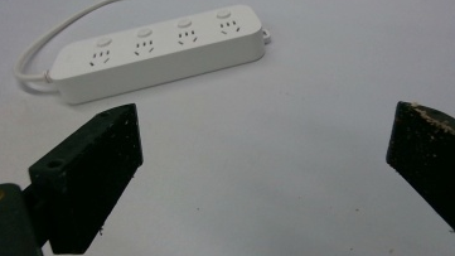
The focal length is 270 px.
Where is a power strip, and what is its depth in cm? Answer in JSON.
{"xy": [117, 63], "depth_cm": 24.4}
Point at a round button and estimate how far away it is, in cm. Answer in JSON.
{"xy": [184, 23], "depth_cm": 27.9}
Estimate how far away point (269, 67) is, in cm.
26.4
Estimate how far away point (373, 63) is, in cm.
25.0
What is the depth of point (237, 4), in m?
0.376
